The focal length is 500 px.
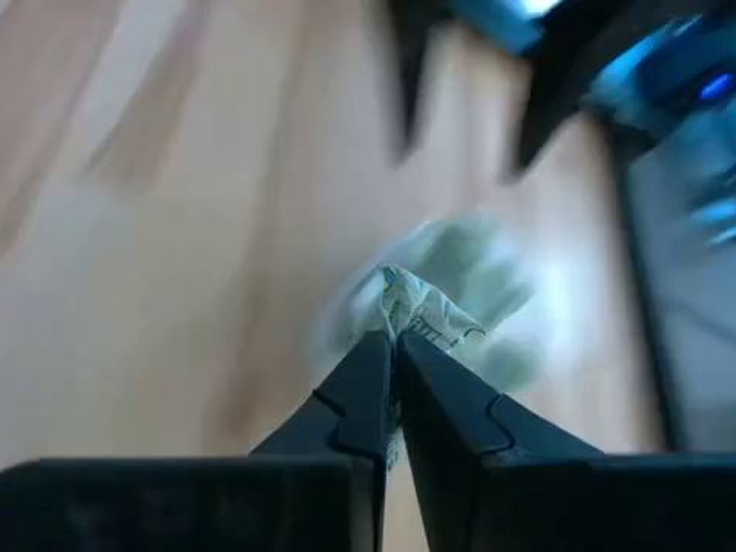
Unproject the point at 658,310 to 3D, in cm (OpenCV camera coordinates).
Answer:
(25.3, 3.0, 44.1)

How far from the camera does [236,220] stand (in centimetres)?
24.4

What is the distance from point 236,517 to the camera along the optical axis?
0.116ft

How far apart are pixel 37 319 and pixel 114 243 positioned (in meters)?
0.043

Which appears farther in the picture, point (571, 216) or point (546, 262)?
point (571, 216)

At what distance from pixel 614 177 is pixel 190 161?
0.425 m

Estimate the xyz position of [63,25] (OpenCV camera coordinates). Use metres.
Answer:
(-0.141, -0.116, 0.225)

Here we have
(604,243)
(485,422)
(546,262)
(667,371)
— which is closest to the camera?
(485,422)

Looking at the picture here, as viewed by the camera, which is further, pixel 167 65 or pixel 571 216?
pixel 571 216

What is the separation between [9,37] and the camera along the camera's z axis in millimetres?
210

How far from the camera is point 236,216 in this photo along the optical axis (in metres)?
0.244

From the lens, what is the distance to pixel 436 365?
0.289 feet

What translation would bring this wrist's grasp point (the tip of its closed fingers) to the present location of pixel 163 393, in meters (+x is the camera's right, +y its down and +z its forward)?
(-0.090, 0.029, 0.090)

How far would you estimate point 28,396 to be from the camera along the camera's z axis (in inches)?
6.81

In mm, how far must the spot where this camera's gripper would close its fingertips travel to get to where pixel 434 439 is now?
32

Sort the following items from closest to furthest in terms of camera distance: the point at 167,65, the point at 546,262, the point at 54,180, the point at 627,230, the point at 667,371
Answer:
the point at 54,180 → the point at 167,65 → the point at 546,262 → the point at 667,371 → the point at 627,230

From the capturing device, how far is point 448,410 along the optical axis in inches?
2.85

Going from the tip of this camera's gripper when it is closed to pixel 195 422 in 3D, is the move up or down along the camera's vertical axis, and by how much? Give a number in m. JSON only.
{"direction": "down", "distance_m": 0.042}

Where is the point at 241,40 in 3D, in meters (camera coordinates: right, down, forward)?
(-0.073, -0.135, 0.284)

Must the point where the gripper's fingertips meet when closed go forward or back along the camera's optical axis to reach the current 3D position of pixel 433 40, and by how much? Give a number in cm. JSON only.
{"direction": "forward", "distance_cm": 6.3}

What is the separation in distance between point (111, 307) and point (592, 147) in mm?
463

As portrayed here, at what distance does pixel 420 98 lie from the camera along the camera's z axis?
0.183 metres

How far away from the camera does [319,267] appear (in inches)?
10.36

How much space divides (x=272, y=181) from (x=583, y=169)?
33.0 centimetres

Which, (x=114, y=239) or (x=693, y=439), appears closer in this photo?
(x=114, y=239)

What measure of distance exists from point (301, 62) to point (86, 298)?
0.193 m
